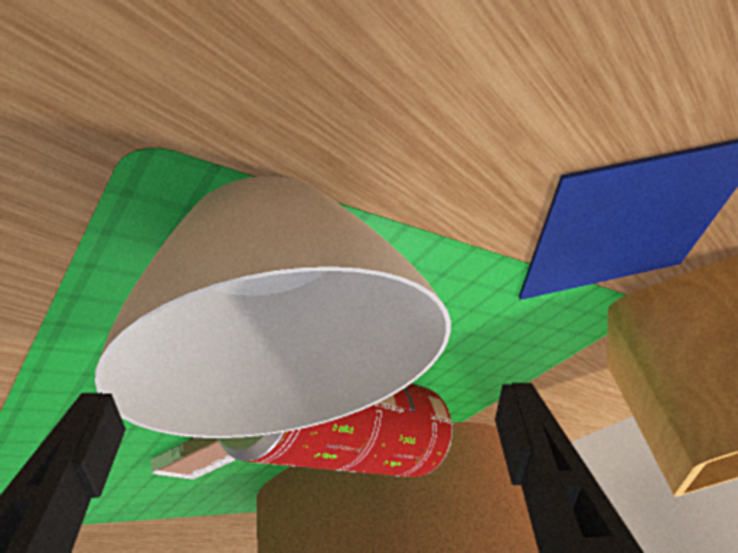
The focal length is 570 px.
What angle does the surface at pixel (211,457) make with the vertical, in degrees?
About 90°
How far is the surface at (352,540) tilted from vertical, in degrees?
About 3°
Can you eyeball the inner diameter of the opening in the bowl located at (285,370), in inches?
About 3.9 inches
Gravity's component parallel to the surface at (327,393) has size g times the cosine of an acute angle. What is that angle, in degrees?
About 19°
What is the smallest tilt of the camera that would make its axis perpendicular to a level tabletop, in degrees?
About 57°
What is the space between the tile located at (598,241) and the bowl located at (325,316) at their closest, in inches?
About 3.0 inches
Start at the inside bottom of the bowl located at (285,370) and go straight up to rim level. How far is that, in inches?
About 1.9 inches
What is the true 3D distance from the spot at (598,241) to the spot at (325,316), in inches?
About 5.1 inches
